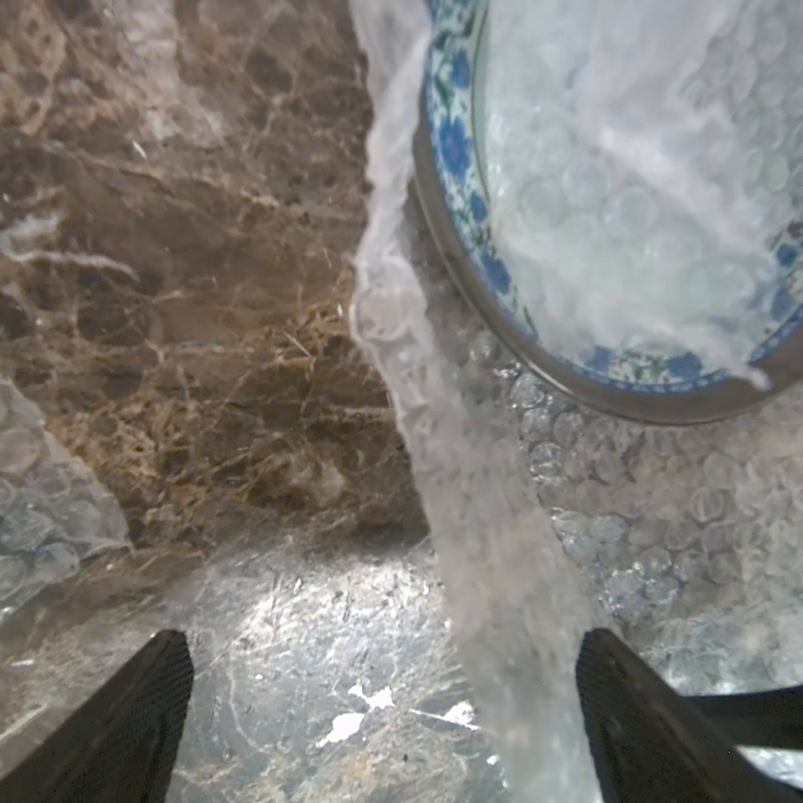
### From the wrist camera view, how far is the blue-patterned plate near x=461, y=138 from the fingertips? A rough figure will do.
approximately 4 in

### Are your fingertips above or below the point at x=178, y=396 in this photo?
below

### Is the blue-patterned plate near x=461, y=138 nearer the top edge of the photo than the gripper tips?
yes

